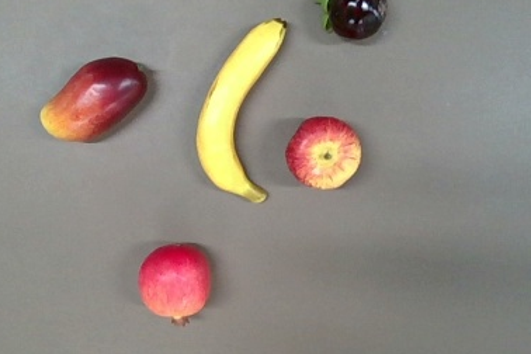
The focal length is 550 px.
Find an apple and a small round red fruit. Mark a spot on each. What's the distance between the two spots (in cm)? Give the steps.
Apple: pixel (325, 145), depth: about 52.6 cm
Small round red fruit: pixel (174, 271), depth: about 56.1 cm
Gap in the image plane: about 19.5 cm
Depth gap = 56.1 - 52.6 = 3.5 cm
Distance = sqrt(gap in the image plane^2 + depth gap^2) = sqrt(19.5^2 + 3.5^2) = 19.8 cm
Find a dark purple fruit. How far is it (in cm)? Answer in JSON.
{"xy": [353, 4], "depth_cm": 51.9}
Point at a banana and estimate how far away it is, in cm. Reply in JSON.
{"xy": [250, 59], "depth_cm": 54.9}
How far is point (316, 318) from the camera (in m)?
0.614
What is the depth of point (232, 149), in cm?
57.1
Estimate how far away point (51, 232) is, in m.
0.634
